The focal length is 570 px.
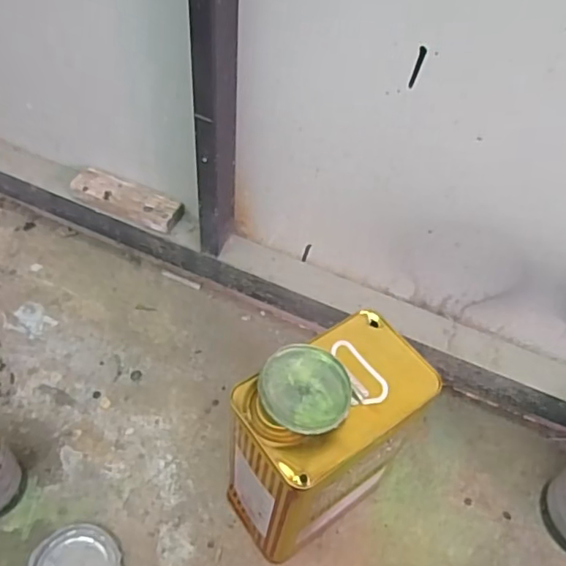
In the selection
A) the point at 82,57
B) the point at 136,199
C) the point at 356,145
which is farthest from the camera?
the point at 136,199

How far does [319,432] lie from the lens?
0.457m

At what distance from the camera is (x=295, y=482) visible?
438 mm

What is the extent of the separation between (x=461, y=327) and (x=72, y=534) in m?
0.507

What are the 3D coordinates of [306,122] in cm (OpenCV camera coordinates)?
(2.3, -16.2, 57.8)

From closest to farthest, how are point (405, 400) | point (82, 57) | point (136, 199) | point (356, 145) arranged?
point (405, 400) → point (356, 145) → point (82, 57) → point (136, 199)

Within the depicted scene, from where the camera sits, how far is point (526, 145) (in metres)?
0.497

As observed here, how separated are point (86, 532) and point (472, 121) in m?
0.589

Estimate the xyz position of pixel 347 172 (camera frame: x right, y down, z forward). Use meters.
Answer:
(0.069, -0.117, 0.606)

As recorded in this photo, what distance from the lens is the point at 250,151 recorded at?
0.639m

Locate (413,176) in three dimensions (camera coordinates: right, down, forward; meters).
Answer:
(0.132, -0.107, 0.576)

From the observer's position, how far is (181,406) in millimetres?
744

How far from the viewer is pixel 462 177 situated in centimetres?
55.2

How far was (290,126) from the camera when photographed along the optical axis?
0.589 m

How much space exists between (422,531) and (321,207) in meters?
0.398

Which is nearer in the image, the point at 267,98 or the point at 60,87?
the point at 267,98

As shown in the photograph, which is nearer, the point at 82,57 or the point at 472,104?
the point at 472,104

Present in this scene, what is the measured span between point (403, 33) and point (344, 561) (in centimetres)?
55.0

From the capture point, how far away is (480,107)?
1.613 feet

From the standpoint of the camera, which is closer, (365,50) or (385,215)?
(365,50)

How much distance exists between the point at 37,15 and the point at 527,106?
52.5 cm

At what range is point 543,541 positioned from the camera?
26.61 inches

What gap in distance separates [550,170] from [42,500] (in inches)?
25.23
